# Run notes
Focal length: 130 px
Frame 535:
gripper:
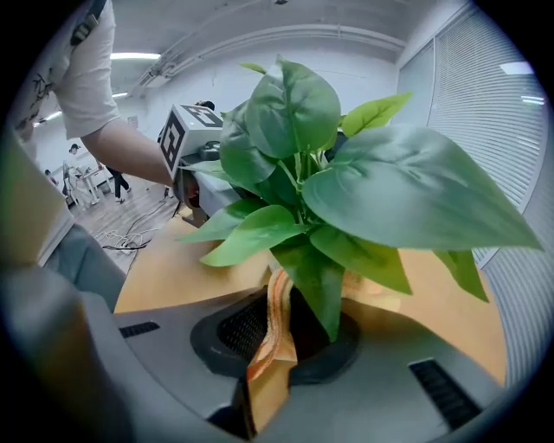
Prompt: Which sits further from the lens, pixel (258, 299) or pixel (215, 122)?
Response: pixel (215, 122)

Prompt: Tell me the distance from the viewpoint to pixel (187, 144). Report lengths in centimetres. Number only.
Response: 10.2

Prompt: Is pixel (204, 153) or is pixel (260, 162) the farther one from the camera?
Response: pixel (204, 153)

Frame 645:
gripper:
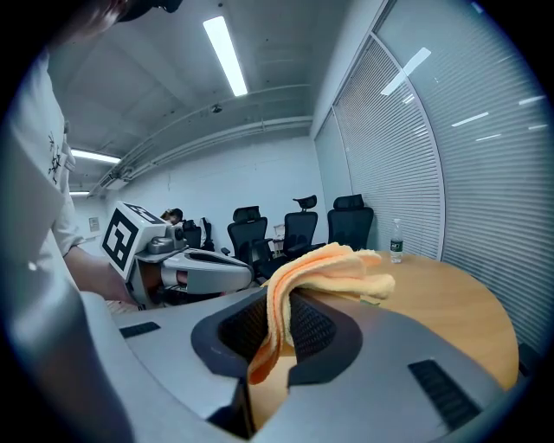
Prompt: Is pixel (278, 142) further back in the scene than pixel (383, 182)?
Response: Yes.

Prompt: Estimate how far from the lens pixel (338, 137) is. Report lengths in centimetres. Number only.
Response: 155.5

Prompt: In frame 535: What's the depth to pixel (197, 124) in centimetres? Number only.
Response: 10.3

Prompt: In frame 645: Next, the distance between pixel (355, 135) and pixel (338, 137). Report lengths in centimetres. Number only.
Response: 41.5

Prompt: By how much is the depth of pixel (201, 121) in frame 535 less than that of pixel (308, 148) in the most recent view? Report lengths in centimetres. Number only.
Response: 265.4

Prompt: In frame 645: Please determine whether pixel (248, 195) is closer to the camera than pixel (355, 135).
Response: No.

